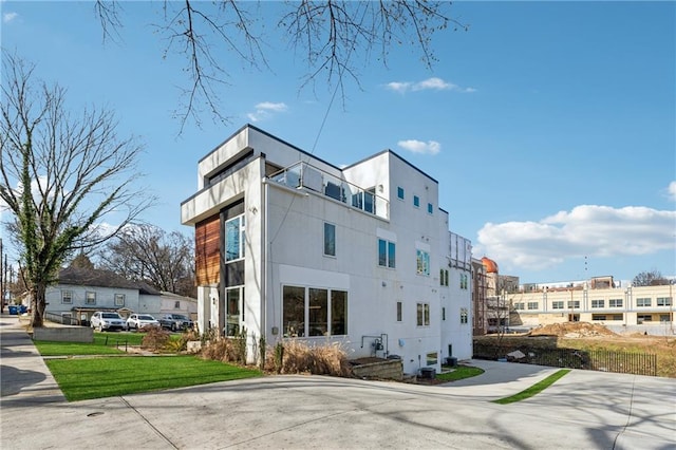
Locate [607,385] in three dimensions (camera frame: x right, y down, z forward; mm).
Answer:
(12635, 7492, 20266)

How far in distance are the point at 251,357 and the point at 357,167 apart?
1171cm

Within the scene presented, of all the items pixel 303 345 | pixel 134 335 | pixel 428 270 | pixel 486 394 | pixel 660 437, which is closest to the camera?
pixel 660 437

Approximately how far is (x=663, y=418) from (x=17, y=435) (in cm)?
1338

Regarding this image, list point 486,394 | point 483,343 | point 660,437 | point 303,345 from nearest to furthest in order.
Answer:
point 660,437 < point 303,345 < point 486,394 < point 483,343

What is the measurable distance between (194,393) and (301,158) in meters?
13.2

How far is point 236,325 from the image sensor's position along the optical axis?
49.9 ft

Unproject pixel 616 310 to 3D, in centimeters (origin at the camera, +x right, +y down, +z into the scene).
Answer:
(4421, 1351, 6875)

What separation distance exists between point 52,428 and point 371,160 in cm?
1741

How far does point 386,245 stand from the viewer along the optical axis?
20031 millimetres

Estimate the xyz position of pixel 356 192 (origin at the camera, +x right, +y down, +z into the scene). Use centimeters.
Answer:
(83, -145, 1955)

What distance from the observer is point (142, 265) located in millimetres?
58969

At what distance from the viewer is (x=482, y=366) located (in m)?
29.6

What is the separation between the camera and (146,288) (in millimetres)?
48562

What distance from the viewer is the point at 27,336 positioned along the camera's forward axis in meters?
20.7

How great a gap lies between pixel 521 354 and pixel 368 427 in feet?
111

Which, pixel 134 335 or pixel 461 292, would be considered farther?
pixel 461 292

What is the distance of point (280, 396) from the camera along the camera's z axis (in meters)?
8.59

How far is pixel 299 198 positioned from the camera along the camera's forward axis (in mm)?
15609

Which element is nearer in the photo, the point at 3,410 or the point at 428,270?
the point at 3,410

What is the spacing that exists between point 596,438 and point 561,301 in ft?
253

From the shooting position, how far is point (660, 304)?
64.9 metres
